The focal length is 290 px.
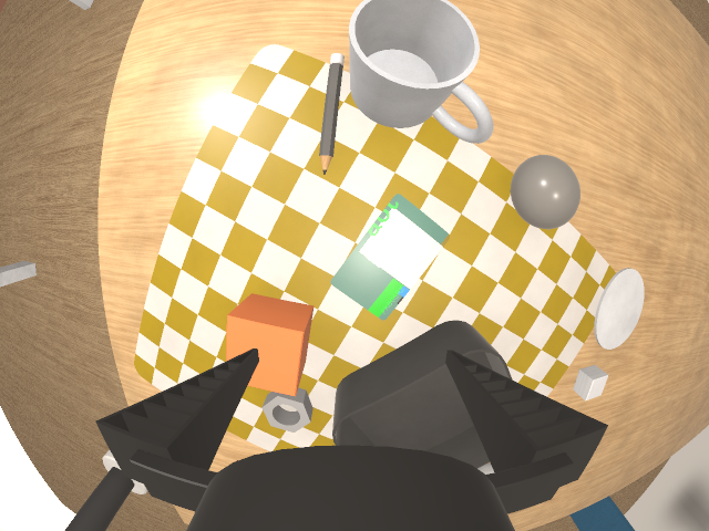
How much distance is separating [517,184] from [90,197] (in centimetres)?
151.8

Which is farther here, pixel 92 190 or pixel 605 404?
pixel 92 190

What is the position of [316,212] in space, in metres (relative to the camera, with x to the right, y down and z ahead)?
(-0.028, -0.039, 0.211)

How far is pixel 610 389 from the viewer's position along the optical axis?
256 mm

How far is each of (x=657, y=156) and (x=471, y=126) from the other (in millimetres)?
283

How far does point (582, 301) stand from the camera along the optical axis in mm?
228

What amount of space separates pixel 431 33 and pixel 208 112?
0.593ft

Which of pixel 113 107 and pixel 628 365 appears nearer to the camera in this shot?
pixel 113 107

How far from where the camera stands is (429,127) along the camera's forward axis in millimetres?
199

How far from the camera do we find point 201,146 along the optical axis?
19.9 cm

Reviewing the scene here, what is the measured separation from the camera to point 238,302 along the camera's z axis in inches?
8.83

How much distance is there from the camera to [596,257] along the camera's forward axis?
0.720ft

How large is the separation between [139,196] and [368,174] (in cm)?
20.5

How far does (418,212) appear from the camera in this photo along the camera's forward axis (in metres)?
0.211

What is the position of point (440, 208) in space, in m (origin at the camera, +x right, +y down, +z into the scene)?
(0.065, -0.043, 0.211)

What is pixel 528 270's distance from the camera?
221 mm

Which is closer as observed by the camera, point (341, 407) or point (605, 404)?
point (341, 407)
